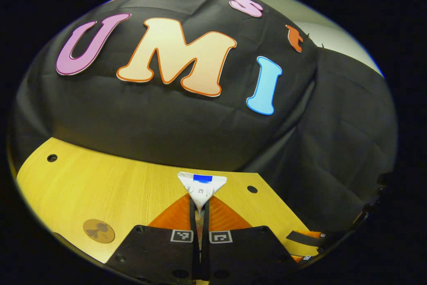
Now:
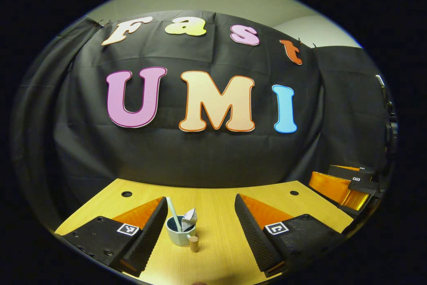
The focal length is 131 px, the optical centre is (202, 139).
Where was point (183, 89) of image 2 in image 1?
[140, 34]
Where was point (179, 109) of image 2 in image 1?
[125, 54]
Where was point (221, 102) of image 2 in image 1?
[183, 53]
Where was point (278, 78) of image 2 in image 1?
[268, 52]
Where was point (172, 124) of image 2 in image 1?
[111, 71]
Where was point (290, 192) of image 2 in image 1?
[247, 187]
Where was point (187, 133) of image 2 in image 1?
[125, 83]
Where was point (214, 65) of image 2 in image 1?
[193, 18]
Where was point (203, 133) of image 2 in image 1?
[146, 86]
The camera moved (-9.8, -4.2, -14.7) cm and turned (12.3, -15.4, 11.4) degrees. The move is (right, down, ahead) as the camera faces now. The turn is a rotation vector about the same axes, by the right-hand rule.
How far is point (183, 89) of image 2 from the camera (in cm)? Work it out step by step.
In image 1: (140, 34)
Lens distortion: too large to triangulate
Depth by eye ≈ 53.3 cm
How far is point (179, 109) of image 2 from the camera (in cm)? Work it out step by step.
In image 1: (125, 54)
Lens distortion: too large to triangulate
Depth by eye ≈ 54.4 cm
